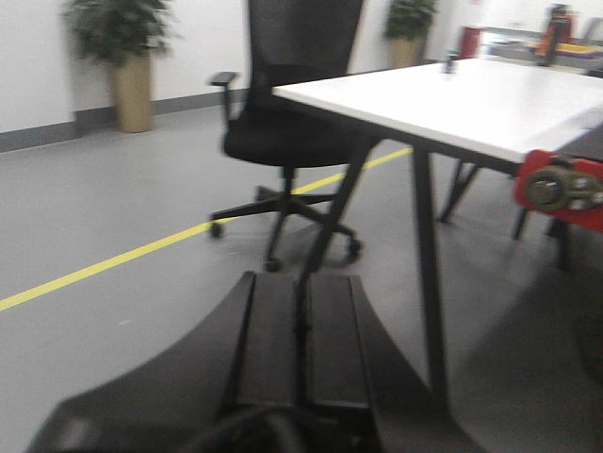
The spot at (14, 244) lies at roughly 1.83 metres from the camera.
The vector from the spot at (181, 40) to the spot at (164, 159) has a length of 0.88 metres.
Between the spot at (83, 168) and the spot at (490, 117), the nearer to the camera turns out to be the spot at (490, 117).
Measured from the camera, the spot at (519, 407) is 1.24 metres away.
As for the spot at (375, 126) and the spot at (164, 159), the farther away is the spot at (164, 159).
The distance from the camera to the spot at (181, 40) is 3.10 metres.
